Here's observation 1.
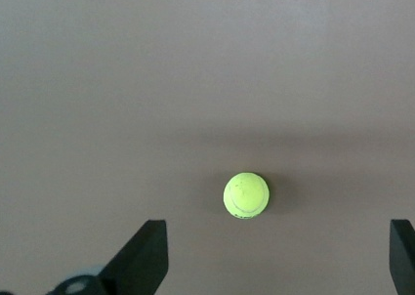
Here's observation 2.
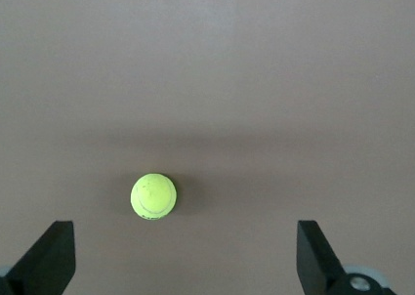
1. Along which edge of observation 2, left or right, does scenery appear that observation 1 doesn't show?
Right.
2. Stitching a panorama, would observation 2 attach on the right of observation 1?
Yes.
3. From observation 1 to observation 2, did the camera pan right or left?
Right.
